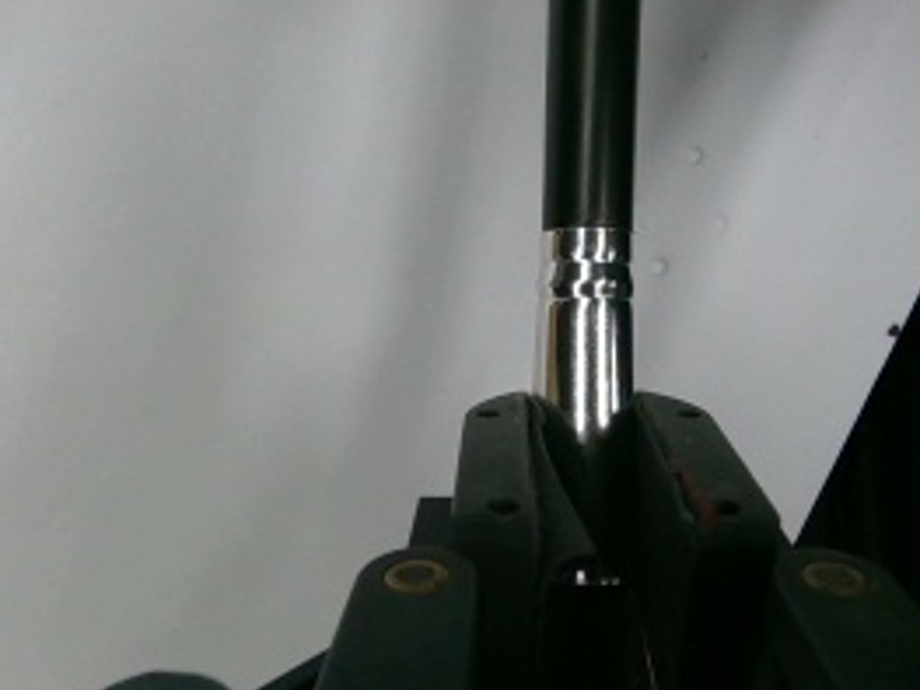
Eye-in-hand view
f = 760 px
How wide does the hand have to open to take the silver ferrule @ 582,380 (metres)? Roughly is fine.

Around 0.01 metres.

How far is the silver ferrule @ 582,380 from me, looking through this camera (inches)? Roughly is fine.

Around 3 inches.

